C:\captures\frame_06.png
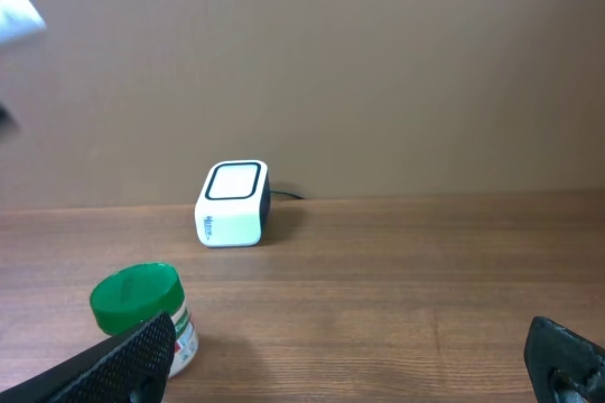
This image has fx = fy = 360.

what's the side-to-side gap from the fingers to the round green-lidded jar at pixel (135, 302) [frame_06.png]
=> About 16.6 centimeters to the left.
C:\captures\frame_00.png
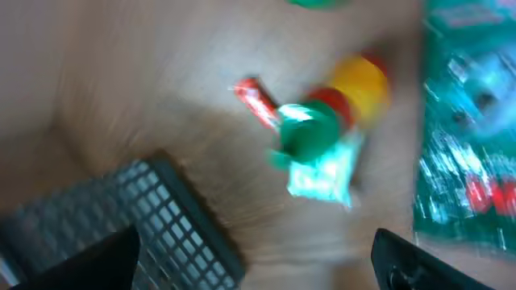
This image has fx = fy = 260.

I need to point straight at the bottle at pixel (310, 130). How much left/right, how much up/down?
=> 3.9 centimeters to the right and 0.2 centimeters up should do it.
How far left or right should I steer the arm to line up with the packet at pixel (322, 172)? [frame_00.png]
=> It's 7.6 centimeters to the right.
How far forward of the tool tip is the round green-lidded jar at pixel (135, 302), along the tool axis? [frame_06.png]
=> 14.6 centimeters from the fingertips.
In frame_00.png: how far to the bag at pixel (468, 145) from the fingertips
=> About 23.6 centimeters straight-line.
